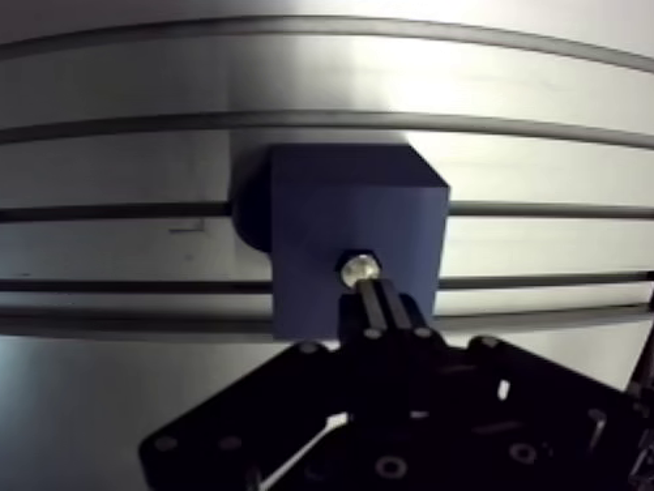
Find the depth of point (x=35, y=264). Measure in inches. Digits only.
10.9
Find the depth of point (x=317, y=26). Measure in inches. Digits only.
9.4
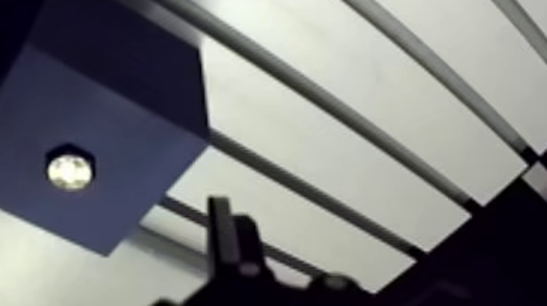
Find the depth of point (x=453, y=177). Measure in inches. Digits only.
13.3
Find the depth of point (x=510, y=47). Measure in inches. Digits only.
11.2
